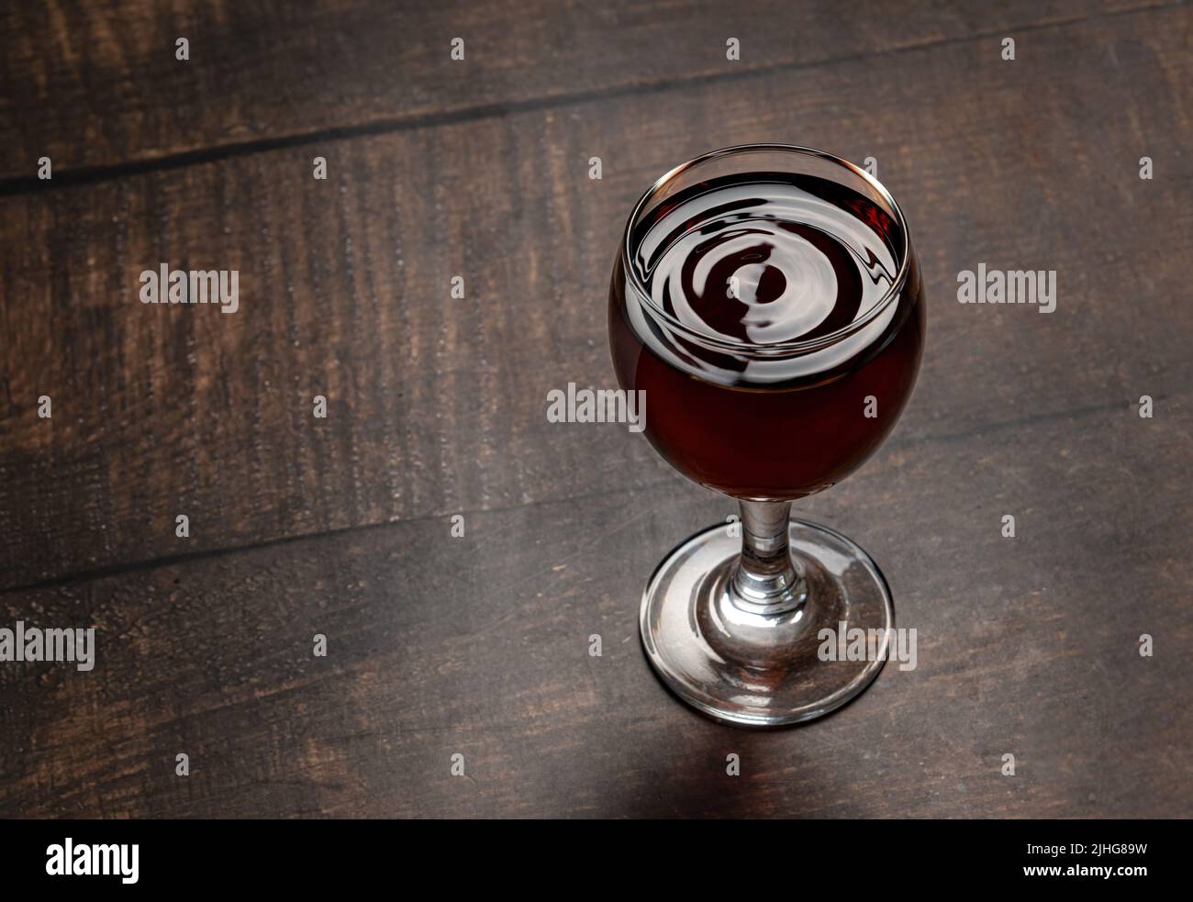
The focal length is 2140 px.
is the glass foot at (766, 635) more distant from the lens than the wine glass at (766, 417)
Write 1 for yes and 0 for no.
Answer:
1
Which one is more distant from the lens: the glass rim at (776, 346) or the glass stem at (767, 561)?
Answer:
That would be the glass stem.
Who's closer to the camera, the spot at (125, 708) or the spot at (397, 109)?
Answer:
The spot at (125, 708) sits closer.
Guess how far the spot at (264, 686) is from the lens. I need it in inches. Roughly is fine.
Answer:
Estimated at 22 inches.
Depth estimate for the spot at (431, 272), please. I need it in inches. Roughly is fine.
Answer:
24 inches or so.
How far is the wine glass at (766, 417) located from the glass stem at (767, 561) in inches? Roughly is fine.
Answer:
Estimated: 3 inches.
